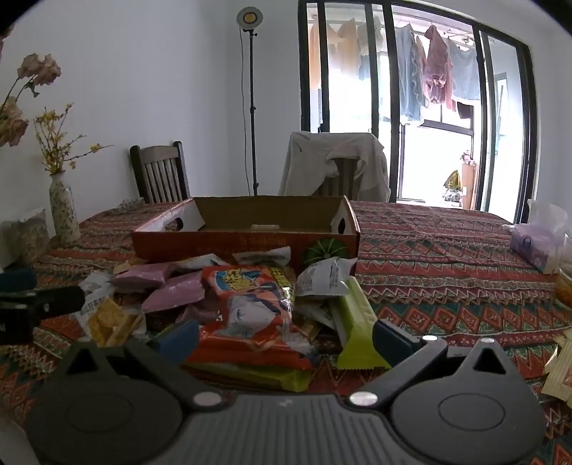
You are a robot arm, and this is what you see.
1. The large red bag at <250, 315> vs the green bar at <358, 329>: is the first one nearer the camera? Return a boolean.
true
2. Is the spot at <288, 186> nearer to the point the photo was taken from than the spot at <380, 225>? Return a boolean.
false
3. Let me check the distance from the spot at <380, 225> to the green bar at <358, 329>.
0.405 metres
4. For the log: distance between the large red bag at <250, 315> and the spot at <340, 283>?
0.099 metres
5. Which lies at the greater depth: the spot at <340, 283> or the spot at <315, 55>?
the spot at <315, 55>
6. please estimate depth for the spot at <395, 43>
1.512 metres
